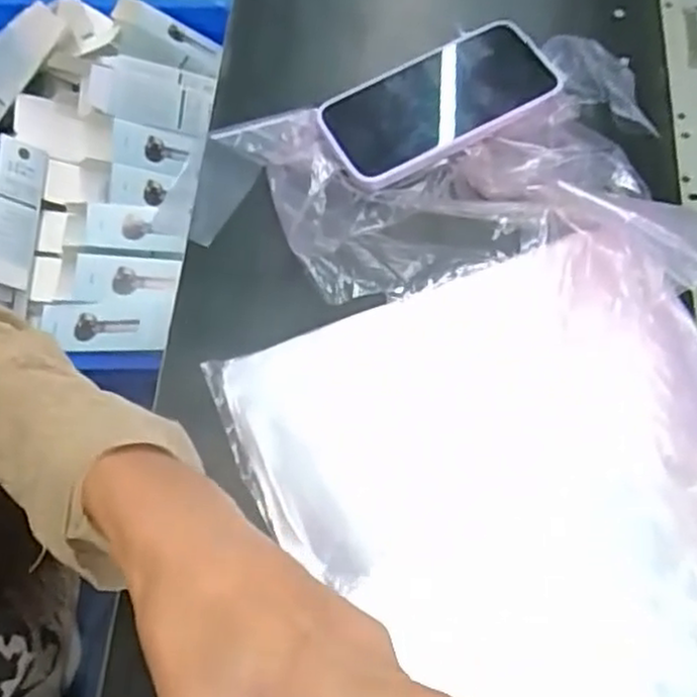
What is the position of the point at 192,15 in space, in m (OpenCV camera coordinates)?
(-0.233, -0.489, 1.114)

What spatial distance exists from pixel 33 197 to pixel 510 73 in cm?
63.8

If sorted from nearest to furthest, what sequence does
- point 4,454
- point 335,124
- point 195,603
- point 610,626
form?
point 195,603, point 4,454, point 610,626, point 335,124

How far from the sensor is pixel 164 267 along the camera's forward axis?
89.7 cm

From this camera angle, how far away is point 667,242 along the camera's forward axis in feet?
1.260

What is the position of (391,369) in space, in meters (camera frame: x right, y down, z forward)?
(0.023, 0.012, 0.427)

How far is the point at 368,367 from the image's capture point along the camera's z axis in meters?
0.429

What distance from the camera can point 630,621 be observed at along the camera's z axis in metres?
0.360

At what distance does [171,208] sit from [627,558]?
74.4 centimetres

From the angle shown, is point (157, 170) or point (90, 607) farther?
point (157, 170)

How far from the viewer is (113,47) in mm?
1051

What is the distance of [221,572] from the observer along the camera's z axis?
0.238 metres

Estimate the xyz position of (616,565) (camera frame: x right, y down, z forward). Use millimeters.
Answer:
(129, 106, 371)

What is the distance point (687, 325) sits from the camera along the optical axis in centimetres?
41.4

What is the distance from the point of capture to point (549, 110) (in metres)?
0.478

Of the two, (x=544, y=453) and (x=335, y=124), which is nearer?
(x=544, y=453)

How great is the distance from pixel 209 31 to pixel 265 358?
857 millimetres

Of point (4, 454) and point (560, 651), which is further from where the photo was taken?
point (560, 651)

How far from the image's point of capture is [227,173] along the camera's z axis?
49.4 cm

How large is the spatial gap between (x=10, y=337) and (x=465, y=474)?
0.794 feet

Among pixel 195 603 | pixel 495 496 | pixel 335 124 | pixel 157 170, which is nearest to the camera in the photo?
pixel 195 603

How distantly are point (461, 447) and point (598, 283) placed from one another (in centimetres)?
11.3

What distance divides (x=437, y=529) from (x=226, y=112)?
0.308 m
